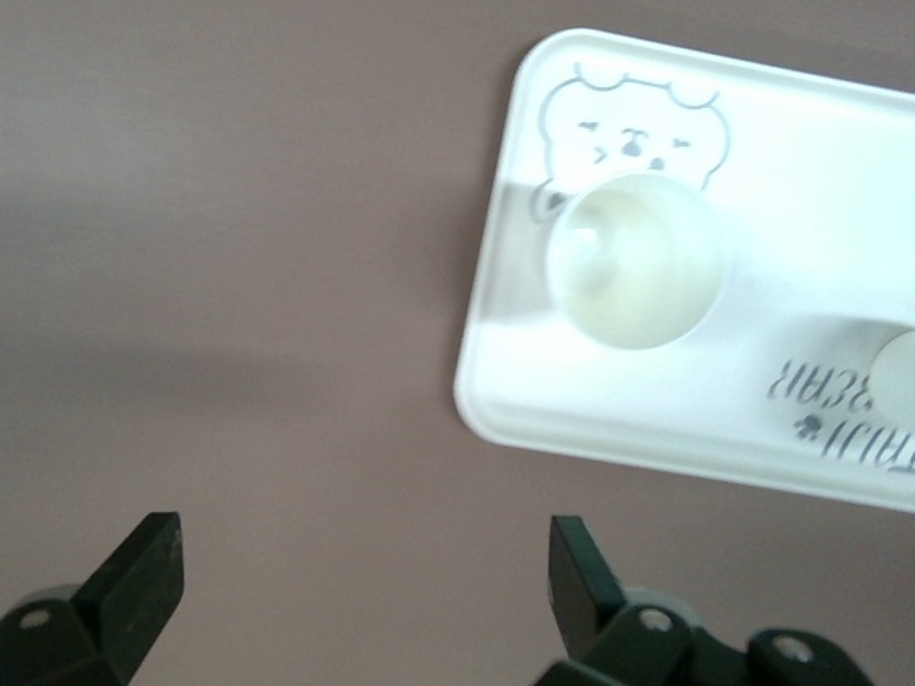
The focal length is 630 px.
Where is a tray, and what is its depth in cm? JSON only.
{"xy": [819, 227], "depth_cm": 33.8}
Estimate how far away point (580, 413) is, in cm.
34.9
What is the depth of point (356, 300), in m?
0.343
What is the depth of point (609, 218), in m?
0.331
